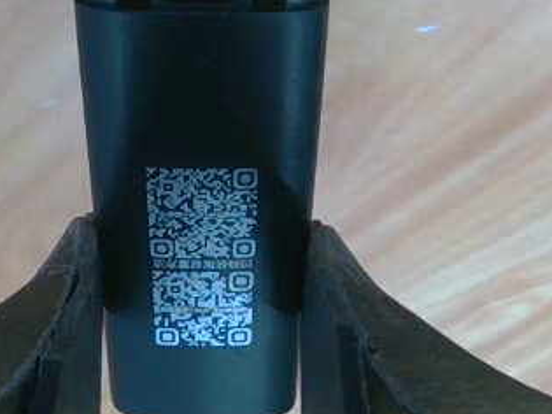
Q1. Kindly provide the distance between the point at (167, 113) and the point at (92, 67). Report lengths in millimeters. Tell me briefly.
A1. About 14 mm, straight-line.

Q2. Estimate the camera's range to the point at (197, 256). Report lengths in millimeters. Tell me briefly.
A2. About 132 mm from the camera.

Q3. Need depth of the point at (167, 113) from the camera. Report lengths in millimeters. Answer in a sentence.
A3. It's 117 mm away.

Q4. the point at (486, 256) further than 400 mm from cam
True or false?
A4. False.

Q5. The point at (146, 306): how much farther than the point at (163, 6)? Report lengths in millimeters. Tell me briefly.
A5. Estimated 29 mm.

